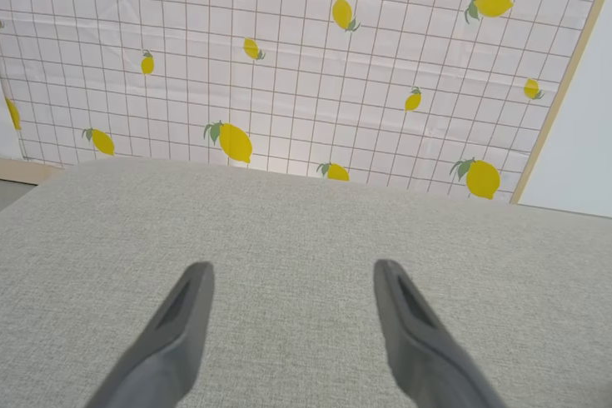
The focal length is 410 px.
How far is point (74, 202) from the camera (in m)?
0.383
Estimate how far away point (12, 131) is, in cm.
101.3
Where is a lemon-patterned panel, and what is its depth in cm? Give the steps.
Pixel: (286, 69)
Edge pixels: (2, 80), (565, 80)
Apparent size = 565 − 2 = 563 px
Physical size ≈ 124.2 cm
Depth = focal length × physical size / apparent size = 410 × 124.2 / 563 = 90.4 cm
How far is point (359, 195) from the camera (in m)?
0.432
